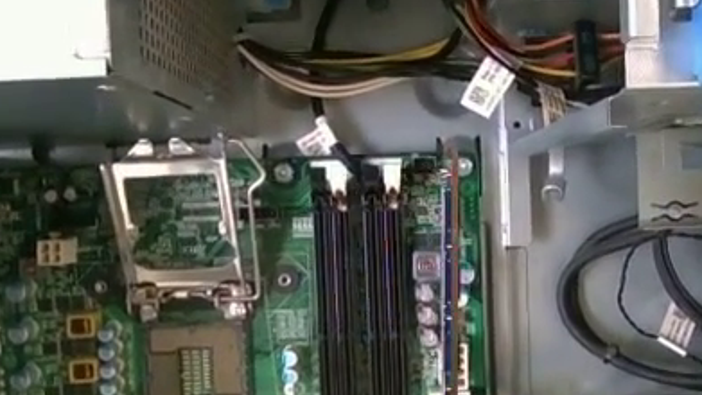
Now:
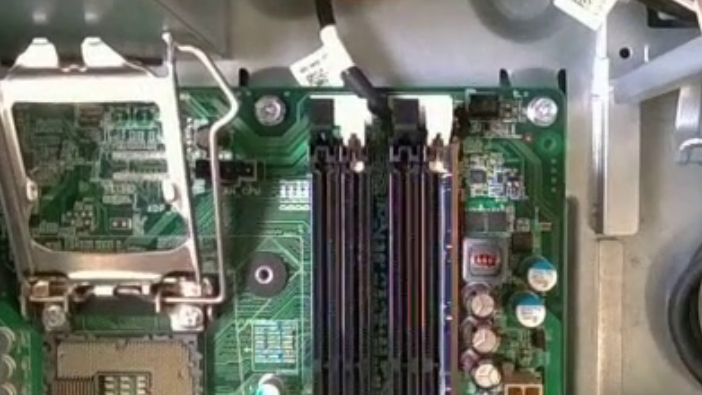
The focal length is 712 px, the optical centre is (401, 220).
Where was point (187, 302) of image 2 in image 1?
[235, 300]
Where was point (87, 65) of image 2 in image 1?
[171, 154]
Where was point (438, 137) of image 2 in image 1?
[393, 188]
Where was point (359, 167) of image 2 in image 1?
[343, 208]
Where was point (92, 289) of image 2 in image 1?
[173, 294]
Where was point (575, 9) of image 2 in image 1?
[474, 106]
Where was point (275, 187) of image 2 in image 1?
[289, 222]
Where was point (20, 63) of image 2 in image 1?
[130, 155]
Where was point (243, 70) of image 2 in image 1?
[265, 145]
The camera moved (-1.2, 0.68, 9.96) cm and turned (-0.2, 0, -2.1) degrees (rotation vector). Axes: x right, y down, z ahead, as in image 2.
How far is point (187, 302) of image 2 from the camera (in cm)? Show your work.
Match in image 1: (235, 300)
Lens distortion: small
With the camera's turn undone = (235, 300) rotated by (0.2, 0, 2.1) degrees = (232, 291)
Parallax in x = 232 − 187 = 45 px
Pixels from centre = 232 − 401 = -169 px
Depth = (focal length × move right − pixels from centre × move ahead) ÷ parallax = (712 × (-1.2) − (-169) × 9.96) ÷ 45 = (-854.4 − (-1683.24)) ÷ 45 = 828.84 ÷ 45 = 18.4 cm
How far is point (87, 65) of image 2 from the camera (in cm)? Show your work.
Match in image 1: (171, 154)
Lens distortion: small
With the camera's turn undone = (171, 154) rotated by (0.2, 0, 2.1) degrees = (174, 143)
Parallax in x = 174 − 87 = 87 px
Pixels from centre = 174 − 401 = -227 px
Depth = (focal length × move right − pixels from centre × move ahead) ÷ parallax = (712 × (-1.2) − (-227) × 9.96) ÷ 87 = (-854.4 − (-2260.92)) ÷ 87 = 1406.52 ÷ 87 = 16.2 cm
